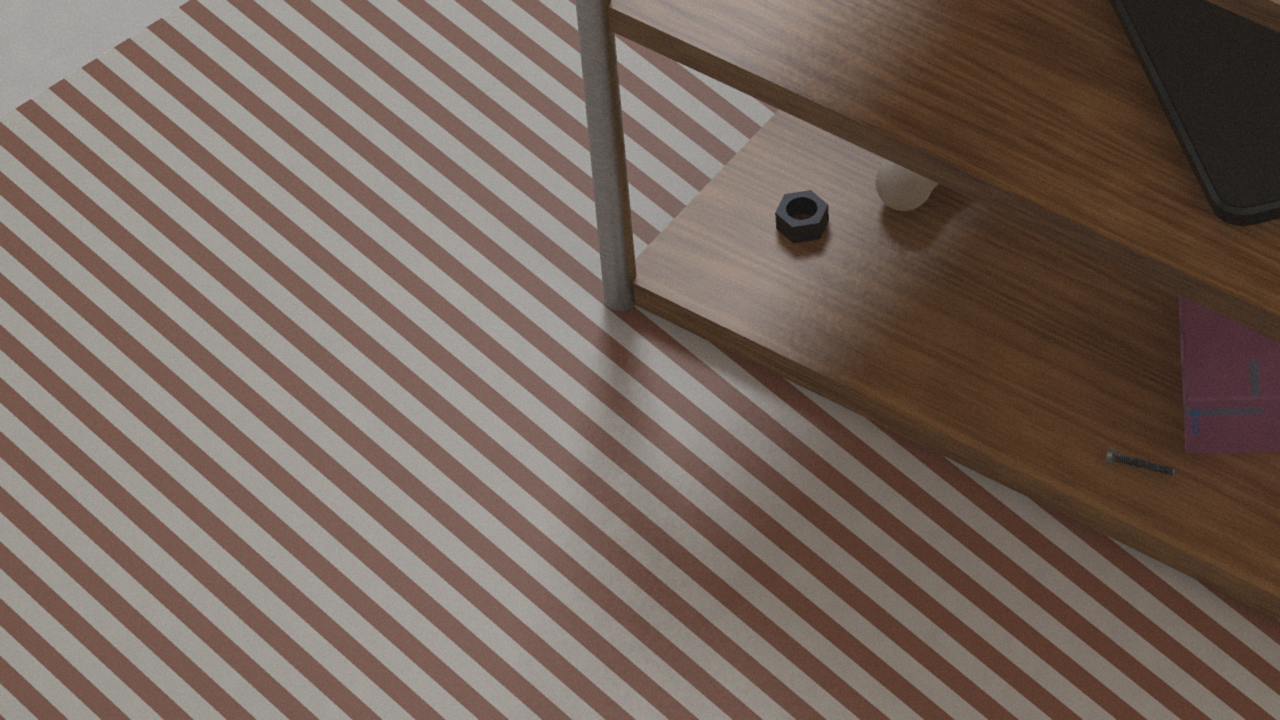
[request] Tell me how far into the scene the nut at 798,207 sits, measured from the camera. Answer in feet. Return JSON.
[reply] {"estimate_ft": 6.6}
[request] Tell me how far into the scene point 112,65 sits, measured from the camera. Answer in feet. Return JSON.
[reply] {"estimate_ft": 6.9}
[request] Tell me how far into the scene the bolt at 1137,462 sits, measured from the camera. Answer in feet. Return JSON.
[reply] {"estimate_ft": 6.3}
[request] Tell me how far into the scene point 874,134 sits, measured from the camera. Answer in feet. Return JSON.
[reply] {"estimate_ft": 6.1}
[request] Tell me how far into the scene point 634,531 sits, measured from the camera. Answer in feet. Return JSON.
[reply] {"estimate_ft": 6.3}
[request] Tell me how far into the scene point 1140,141 sits, measured from the camera. Answer in feet. Return JSON.
[reply] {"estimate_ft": 6.0}
